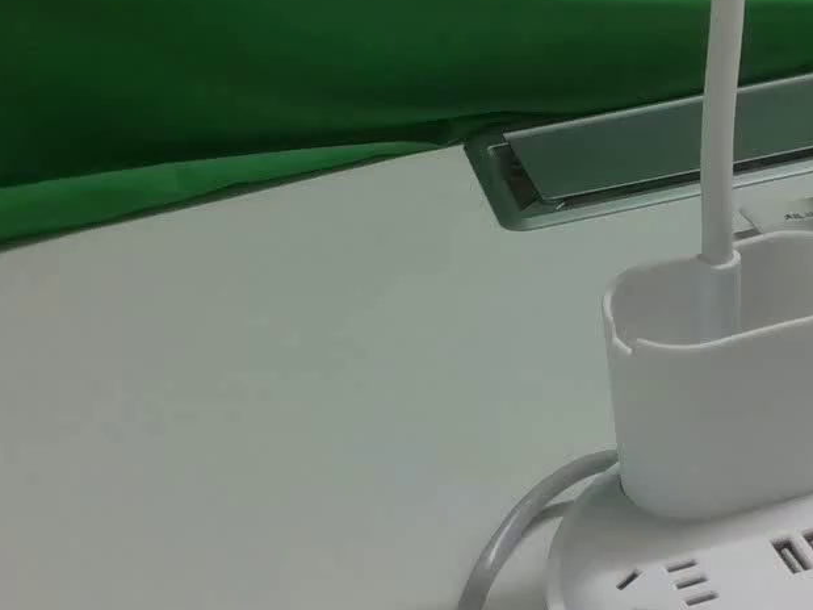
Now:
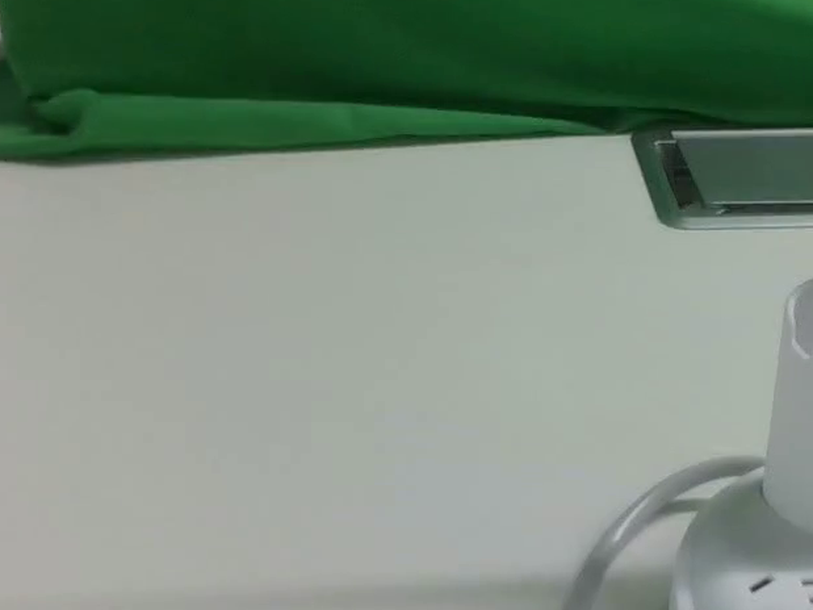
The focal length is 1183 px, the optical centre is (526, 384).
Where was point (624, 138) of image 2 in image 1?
[457, 149]
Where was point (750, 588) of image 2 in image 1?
[618, 585]
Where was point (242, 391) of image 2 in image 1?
[100, 481]
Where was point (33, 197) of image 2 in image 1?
out of view
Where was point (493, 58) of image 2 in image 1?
[309, 93]
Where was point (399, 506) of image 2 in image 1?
[274, 569]
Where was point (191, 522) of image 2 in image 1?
out of view
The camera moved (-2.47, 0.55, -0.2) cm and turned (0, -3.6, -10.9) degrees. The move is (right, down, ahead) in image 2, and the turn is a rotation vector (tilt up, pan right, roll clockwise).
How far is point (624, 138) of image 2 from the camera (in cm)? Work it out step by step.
Match in image 1: (457, 149)
Lens distortion: small
Corrected for the turn = (457, 149) rotated by (0, 3.6, 10.9) degrees = (577, 147)
Shift in x = 577 − 624 = -47 px
Pixels from centre = 577 − 526 = 51 px
Depth = (focal length × move right − pixels from centre × move ahead) / shift = (1183 × (-2.47) − 51 × (-0.2)) / (-47) = (-2922.01 − (-10.2)) / (-47) = -2911.81 / (-47) = 62.0 cm
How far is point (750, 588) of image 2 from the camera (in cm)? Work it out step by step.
Match in image 1: (618, 585)
Lens distortion: small
Corrected for the turn = (618, 585) rotated by (0, 3.6, 10.9) degrees = (653, 607)
Shift in x = 653 − 750 = -97 px
Pixels from centre = 653 − 526 = 127 px
Depth = (focal length × move right − pixels from centre × move ahead) / shift = (1183 × (-2.47) − 127 × (-0.2)) / (-97) = (-2922.01 − (-25.4)) / (-97) = -2896.61 / (-97) = 29.9 cm
